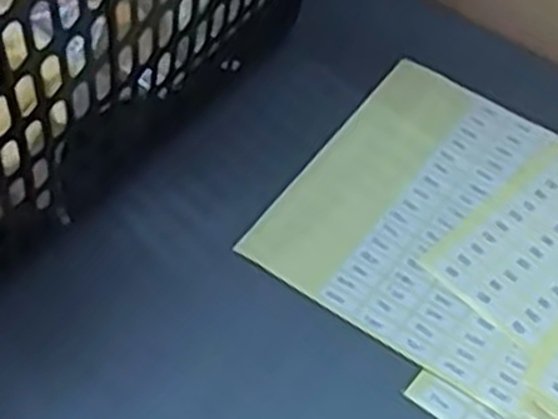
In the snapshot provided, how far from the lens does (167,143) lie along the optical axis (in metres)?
0.49

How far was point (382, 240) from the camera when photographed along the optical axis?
47.0cm

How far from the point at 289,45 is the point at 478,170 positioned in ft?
0.43

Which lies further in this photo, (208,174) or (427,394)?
(208,174)

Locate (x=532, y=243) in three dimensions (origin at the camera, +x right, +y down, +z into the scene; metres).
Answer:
(0.129, 0.018, 0.469)

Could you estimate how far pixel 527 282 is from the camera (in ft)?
1.50

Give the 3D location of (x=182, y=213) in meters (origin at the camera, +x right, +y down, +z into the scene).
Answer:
(-0.050, 0.002, 0.475)

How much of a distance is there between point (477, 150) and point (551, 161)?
0.04m

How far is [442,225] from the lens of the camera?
0.48m

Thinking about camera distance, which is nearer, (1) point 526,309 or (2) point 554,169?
(1) point 526,309

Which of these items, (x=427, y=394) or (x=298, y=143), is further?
(x=298, y=143)

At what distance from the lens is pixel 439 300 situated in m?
0.45

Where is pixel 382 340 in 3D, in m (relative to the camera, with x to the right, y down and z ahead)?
(0.050, 0.064, 0.439)

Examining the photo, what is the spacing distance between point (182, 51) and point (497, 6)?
204mm

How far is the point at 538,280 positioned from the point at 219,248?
16.1 cm

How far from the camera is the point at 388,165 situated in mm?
499

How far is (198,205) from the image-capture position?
1.572 feet

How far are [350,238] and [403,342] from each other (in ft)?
0.21

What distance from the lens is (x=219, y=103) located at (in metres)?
0.52

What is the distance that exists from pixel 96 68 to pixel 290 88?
0.18 m

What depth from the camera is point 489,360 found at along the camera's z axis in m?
0.43
